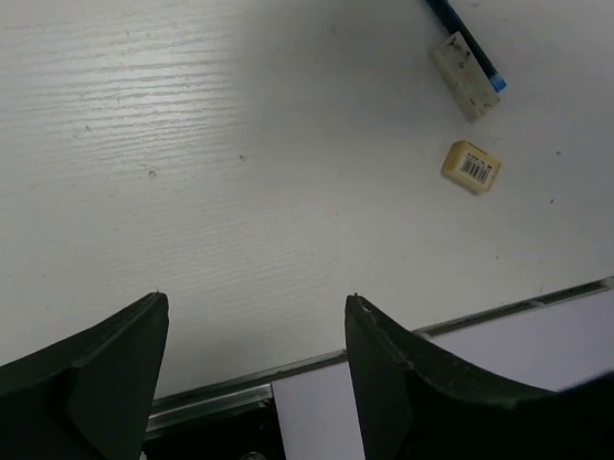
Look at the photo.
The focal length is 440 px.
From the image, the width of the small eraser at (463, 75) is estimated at 2.3 centimeters.
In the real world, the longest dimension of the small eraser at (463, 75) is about 5.2 centimeters.
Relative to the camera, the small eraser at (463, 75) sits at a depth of 27.6 centimeters.
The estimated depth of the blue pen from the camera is 27.6 centimeters.
